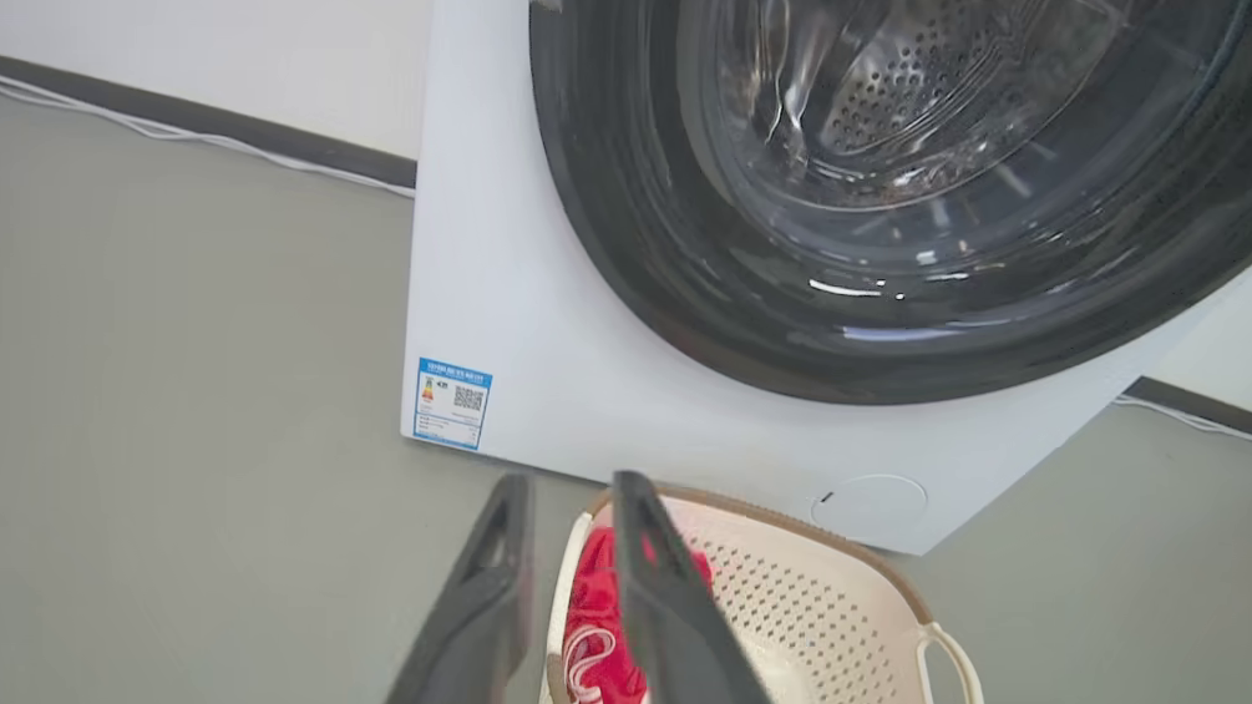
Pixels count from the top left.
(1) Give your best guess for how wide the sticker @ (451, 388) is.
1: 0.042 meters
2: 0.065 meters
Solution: 2
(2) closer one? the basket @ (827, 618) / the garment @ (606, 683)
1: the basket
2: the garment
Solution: 2
